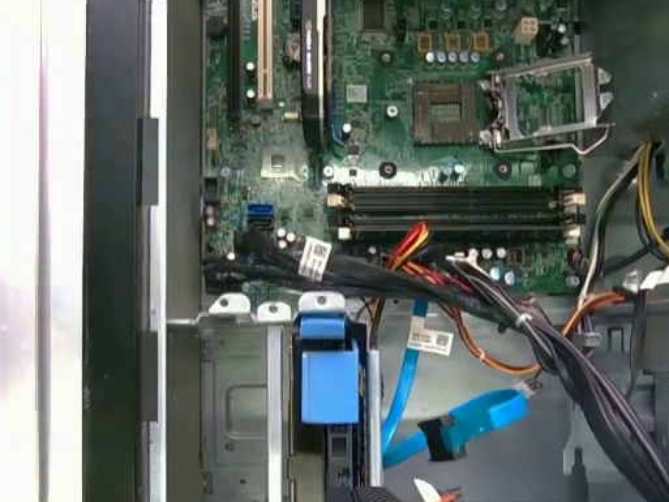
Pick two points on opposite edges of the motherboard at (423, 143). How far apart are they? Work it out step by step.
Actual span ≈ 22.9 cm
Endpoints: (205, 143), (564, 143)
Apparent span = 564 - 205 = 359 px
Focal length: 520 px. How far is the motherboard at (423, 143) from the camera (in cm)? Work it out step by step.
Depth = focal length · actual span / apparent span = 520 · 22.9 / 359 = 33.2 cm
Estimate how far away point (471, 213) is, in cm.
32.6
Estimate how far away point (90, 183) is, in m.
0.176
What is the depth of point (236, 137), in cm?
33.5
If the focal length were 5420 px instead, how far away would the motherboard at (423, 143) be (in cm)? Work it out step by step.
Depth = focal length · actual span / apparent span = 5420 · 22.9 / 359 = 345.7 cm
